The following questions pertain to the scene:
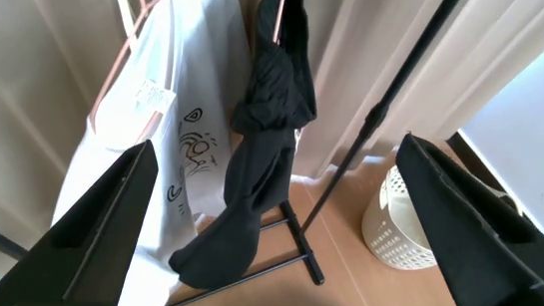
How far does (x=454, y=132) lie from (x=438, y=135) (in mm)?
89

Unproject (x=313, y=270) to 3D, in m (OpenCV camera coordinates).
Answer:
(0.163, 0.469, 1.290)

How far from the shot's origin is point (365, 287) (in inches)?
51.62

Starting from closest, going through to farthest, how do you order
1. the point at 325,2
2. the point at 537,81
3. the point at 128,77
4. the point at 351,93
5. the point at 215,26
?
the point at 128,77, the point at 215,26, the point at 325,2, the point at 351,93, the point at 537,81

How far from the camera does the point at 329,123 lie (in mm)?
1079

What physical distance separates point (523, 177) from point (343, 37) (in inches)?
49.21

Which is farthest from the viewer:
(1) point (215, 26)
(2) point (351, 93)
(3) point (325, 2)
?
(2) point (351, 93)

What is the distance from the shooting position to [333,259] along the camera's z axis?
135.8 cm

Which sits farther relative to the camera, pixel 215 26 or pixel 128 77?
pixel 215 26

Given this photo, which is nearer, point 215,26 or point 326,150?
point 215,26

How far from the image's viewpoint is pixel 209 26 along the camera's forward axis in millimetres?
431

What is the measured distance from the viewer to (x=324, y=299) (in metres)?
1.259

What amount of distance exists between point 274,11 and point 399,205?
1.286 m

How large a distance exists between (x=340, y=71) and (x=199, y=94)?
1.543 ft

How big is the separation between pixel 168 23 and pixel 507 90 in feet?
5.141

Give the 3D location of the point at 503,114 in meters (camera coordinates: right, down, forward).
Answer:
(1.007, -0.169, 1.475)

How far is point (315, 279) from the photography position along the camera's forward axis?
1283 mm

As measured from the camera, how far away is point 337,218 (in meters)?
1.467

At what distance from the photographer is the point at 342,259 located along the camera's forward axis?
1.364 metres

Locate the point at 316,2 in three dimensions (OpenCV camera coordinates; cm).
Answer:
(8.1, -27.7, 61.2)

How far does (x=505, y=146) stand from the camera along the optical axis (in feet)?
4.927

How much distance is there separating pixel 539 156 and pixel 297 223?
1.030m
